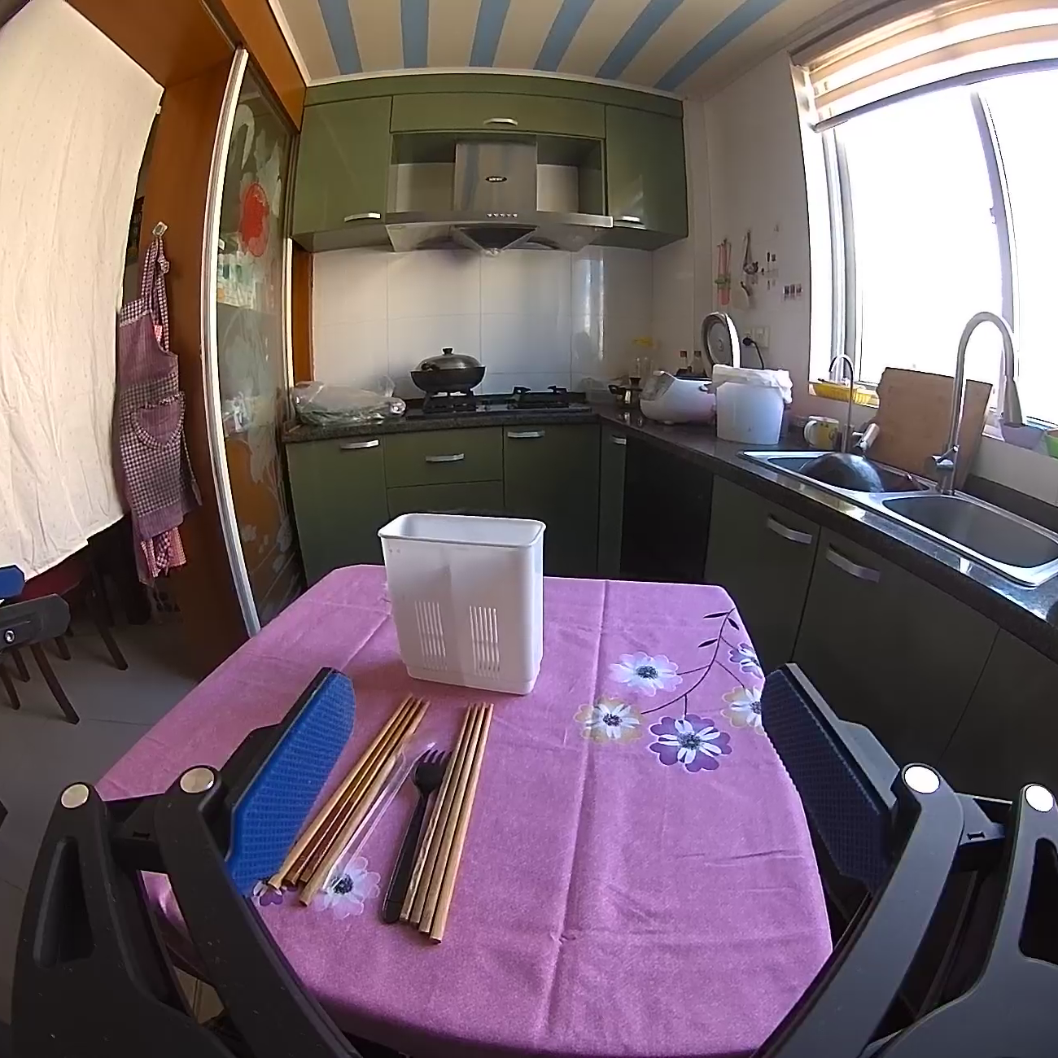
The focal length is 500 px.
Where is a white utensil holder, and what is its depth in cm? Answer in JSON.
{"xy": [467, 613], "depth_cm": 43.7}
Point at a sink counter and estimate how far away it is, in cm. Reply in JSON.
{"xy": [955, 513], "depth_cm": 82.8}
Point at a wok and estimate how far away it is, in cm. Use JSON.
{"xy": [448, 377], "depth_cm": 195.8}
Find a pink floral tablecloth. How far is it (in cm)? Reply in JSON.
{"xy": [638, 855], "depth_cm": 29.0}
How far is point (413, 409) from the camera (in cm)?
204.1
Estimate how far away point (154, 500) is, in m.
1.11
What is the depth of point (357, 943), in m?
0.21
